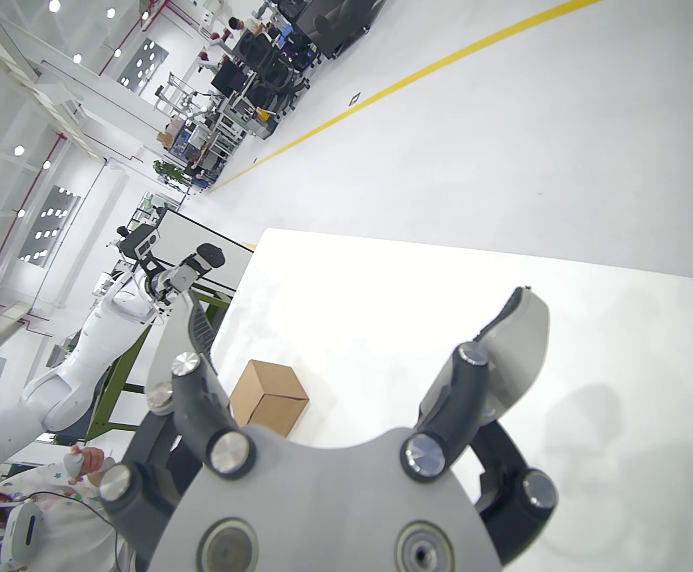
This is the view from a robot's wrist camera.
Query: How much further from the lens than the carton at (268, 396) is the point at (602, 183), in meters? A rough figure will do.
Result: 0.4
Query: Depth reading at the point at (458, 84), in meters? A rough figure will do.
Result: 1.4
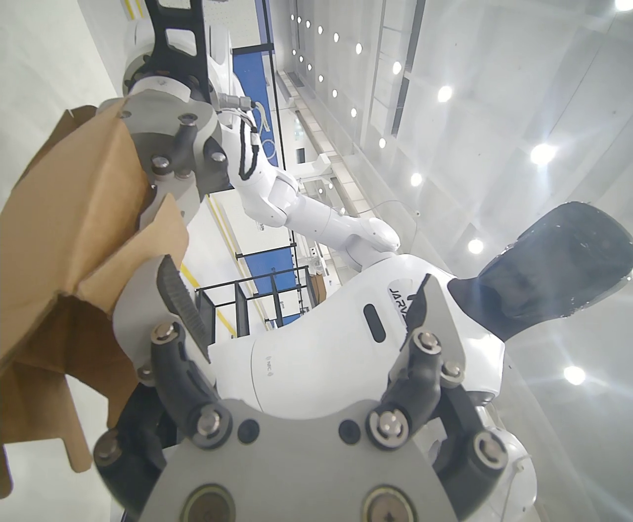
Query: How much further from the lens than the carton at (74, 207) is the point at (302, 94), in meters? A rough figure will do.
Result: 6.4
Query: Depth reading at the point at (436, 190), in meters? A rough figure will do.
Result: 4.1
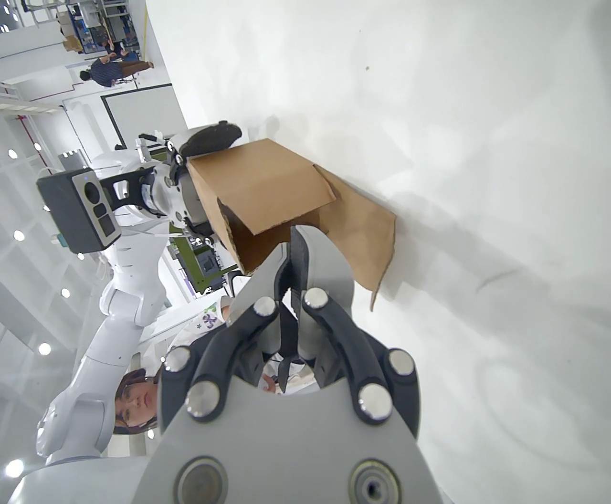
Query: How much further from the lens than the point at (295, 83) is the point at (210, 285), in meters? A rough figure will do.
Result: 1.0
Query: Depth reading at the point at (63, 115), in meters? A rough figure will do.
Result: 4.1
